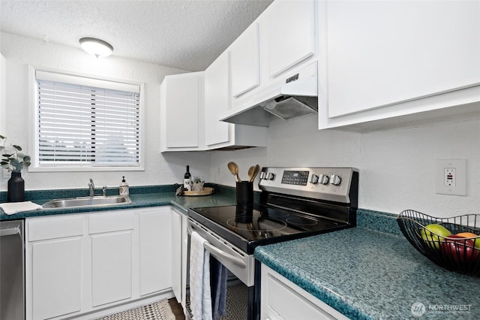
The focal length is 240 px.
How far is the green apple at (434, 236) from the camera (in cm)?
70.5
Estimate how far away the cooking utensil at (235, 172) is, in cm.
202.0
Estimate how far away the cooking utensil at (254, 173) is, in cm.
186.1
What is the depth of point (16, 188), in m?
1.876
